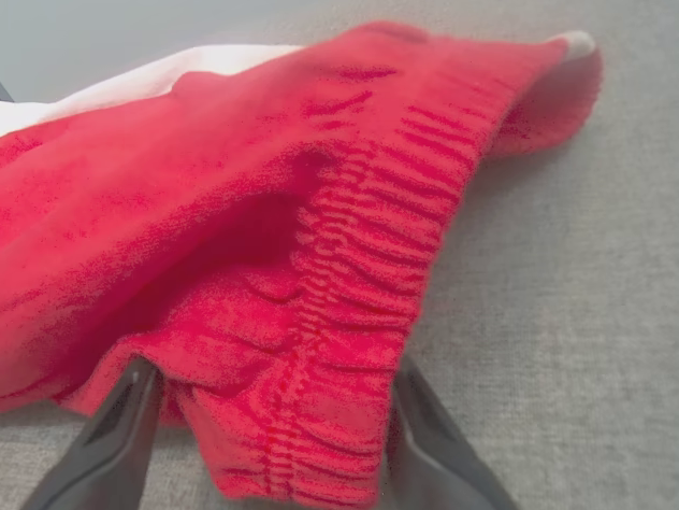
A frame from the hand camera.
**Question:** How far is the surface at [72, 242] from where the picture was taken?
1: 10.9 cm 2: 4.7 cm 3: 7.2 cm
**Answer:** 1: 10.9 cm

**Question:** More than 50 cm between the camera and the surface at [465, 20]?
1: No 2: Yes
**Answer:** 1: No

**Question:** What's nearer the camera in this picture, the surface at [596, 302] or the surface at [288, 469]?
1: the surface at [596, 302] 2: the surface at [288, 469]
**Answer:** 2: the surface at [288, 469]

